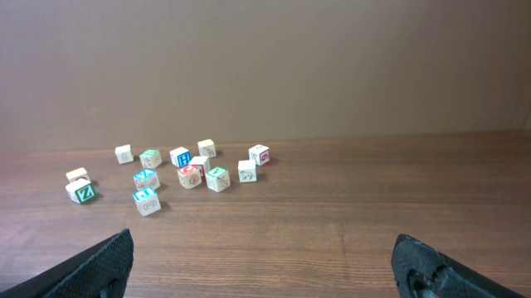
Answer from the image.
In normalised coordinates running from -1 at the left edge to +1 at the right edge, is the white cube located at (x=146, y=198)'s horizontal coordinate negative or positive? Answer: Negative.
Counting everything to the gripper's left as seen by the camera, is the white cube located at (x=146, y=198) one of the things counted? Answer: Yes.
